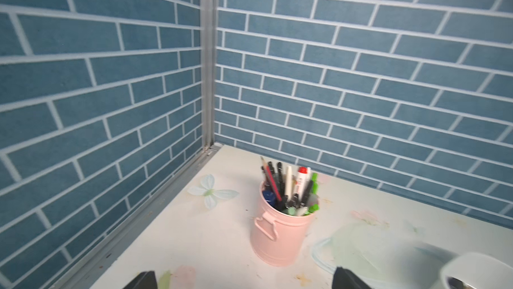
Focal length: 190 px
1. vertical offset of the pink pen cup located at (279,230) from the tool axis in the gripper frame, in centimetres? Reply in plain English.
The up/down offset of the pink pen cup located at (279,230) from the tool axis, in gripper coordinates, is 11.3 centimetres down.
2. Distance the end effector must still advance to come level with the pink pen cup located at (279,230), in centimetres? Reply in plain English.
The pink pen cup located at (279,230) lies ahead of the gripper tips, along the gripper axis, by 14.2 centimetres.
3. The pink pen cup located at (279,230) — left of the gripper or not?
Nope
